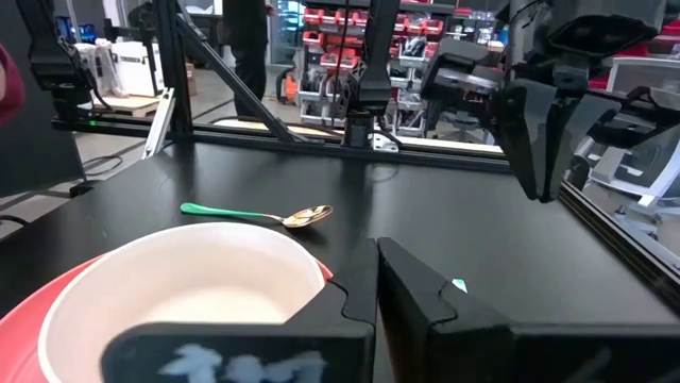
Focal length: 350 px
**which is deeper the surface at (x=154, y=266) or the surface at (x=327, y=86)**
the surface at (x=327, y=86)

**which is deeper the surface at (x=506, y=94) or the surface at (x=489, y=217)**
the surface at (x=489, y=217)

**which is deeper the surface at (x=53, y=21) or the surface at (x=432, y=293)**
the surface at (x=53, y=21)

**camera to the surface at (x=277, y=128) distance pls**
approximately 0.679m

